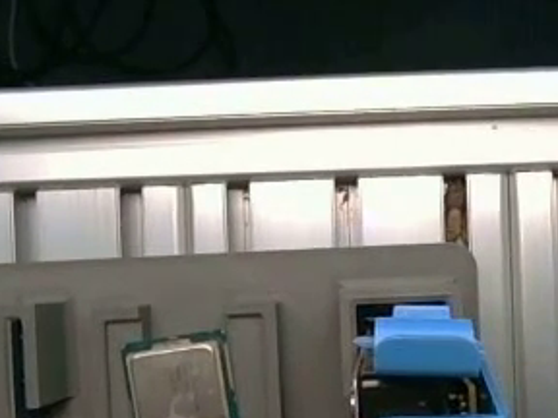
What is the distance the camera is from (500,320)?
269mm

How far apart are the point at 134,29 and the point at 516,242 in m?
0.988

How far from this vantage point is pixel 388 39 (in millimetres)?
1117

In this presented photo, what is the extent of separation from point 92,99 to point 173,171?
39 mm

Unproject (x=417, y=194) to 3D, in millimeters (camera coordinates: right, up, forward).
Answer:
(51, 5, 278)

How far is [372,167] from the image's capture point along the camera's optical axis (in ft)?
0.921

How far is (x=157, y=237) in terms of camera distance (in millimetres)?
290

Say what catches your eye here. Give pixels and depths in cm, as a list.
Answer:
- chip (181,391): 26.4 cm
- bright rail (355,107): 28.2 cm

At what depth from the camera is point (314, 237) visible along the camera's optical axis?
0.923 feet

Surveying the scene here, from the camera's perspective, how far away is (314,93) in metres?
0.285

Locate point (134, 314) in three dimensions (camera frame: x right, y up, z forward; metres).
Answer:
(-0.049, -0.037, 0.271)

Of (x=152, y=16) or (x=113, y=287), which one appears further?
(x=152, y=16)

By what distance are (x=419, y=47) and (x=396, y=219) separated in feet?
2.884

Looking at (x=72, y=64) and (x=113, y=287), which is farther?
(x=72, y=64)

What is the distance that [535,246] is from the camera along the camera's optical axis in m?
0.270

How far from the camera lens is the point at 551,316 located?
26.7 centimetres

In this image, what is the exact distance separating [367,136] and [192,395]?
0.111 metres

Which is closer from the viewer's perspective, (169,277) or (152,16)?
(169,277)
